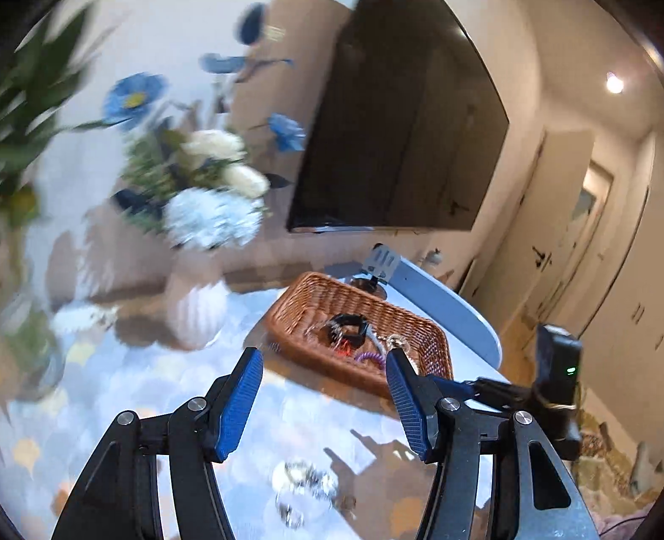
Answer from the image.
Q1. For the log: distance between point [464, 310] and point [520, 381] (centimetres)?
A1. 189.7 cm

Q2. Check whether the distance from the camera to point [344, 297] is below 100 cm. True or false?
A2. True

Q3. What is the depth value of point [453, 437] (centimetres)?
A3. 5.6 cm

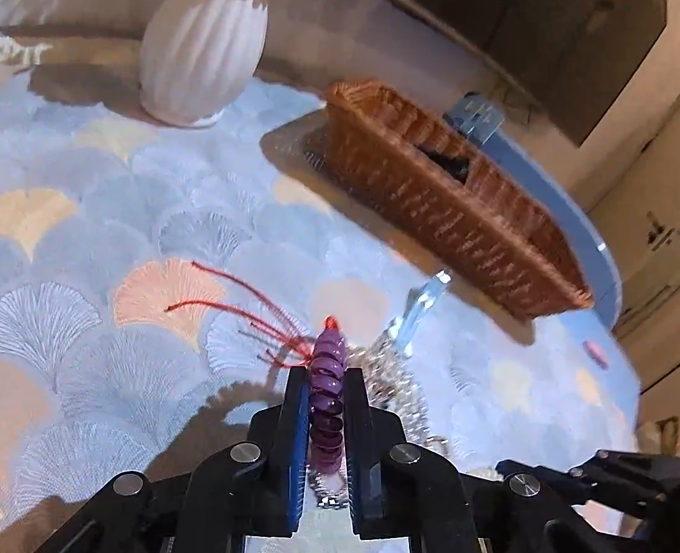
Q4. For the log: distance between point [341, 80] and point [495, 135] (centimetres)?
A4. 28.3 cm

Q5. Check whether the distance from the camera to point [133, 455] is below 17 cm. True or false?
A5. True

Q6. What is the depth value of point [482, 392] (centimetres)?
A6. 23.8 cm

